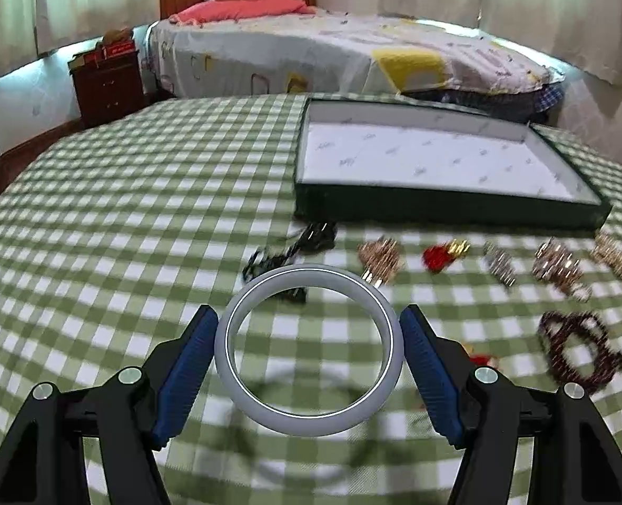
how far is pixel (211, 302) from pixel (300, 146) in real life
(1) 46 mm
(2) 87 mm
(3) 310 mm
(4) 165 mm
Answer: 4
How far away from the viewer does pixel (211, 302) sit?
(1) 109 mm
(2) 199 mm
Answer: 2
From where this photo was taken, how far away is pixel (234, 117)?
(1) 207 mm
(2) 297 mm
(3) 426 mm
Answer: 3
Camera distance of pixel (316, 89)?
(1) 321 mm
(2) 156 mm
(3) 1363 mm
(4) 661 mm
Answer: 4
